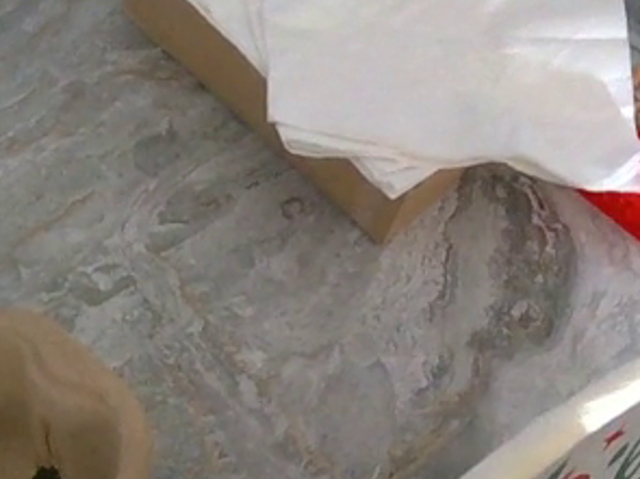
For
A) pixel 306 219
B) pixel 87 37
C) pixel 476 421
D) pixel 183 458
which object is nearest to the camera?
pixel 183 458

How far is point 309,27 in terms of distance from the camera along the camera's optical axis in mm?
449

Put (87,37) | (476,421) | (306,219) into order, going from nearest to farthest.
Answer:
(476,421), (306,219), (87,37)

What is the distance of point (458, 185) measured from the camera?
0.480m

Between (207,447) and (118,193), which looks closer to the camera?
(207,447)

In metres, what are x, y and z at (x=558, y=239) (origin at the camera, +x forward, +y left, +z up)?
(0.474, -0.135, 0.000)

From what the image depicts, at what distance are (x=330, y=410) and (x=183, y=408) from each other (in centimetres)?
6.9

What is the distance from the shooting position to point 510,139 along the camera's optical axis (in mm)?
421

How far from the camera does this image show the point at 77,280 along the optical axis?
0.418 metres

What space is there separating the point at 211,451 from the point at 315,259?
11.3 centimetres

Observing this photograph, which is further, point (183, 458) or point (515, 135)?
point (515, 135)

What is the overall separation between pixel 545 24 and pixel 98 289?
10.92 inches

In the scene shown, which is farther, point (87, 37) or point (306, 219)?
point (87, 37)

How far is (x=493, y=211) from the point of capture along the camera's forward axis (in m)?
0.476

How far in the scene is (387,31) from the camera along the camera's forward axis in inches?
18.20

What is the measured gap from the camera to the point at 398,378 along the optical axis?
1.383ft

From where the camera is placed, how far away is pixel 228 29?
43.0 cm

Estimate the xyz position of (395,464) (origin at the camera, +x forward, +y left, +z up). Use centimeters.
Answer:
(40.1, -3.6, -10.7)

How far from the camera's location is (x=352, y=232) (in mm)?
455

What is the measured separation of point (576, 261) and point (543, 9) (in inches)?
5.60

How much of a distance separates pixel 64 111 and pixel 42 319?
0.728 ft

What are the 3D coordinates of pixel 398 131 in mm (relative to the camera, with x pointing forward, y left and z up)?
(405, -38, 51)

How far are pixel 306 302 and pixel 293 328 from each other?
0.016 m
